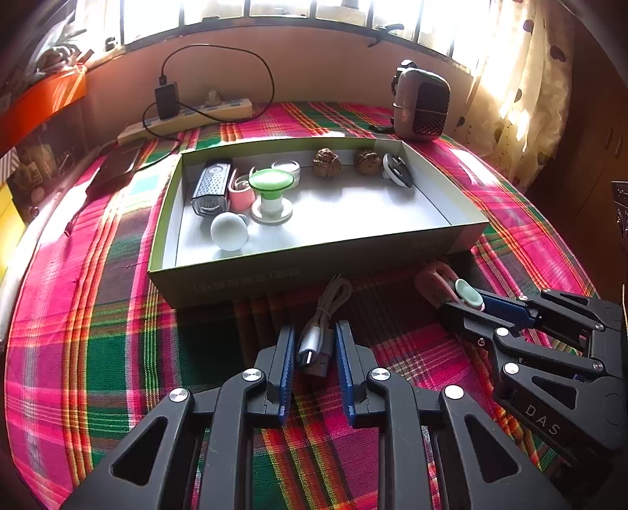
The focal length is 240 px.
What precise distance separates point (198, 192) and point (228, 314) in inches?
3.86

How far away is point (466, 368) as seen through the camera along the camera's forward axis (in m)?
0.119

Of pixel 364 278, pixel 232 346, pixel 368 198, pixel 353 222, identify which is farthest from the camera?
pixel 368 198

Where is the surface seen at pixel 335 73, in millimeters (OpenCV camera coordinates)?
(49, -445, 424)

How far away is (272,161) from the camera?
22.1 cm

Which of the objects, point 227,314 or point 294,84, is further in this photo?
point 294,84

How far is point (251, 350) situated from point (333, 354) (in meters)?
0.043

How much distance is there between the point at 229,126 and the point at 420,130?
1.026 ft

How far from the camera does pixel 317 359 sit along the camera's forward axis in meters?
0.107

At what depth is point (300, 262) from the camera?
12.7 cm

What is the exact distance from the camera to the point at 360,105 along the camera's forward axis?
1.624 feet

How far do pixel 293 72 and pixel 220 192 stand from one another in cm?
44.2

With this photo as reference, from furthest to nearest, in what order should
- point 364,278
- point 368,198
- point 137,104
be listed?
1. point 137,104
2. point 368,198
3. point 364,278

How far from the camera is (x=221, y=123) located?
1.098ft

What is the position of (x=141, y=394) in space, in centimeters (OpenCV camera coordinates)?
(-9.4, 7.0, 9.3)

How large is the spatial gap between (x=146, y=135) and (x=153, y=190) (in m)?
0.208

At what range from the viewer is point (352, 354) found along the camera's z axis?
92 millimetres

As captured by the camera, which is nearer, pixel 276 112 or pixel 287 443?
pixel 287 443

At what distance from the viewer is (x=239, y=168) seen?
215mm

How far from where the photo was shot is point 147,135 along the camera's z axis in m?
0.295

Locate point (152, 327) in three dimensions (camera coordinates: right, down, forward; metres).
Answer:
(-0.097, 0.037, 0.119)

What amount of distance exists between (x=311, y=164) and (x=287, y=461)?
0.248 m

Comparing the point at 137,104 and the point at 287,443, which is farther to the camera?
the point at 137,104
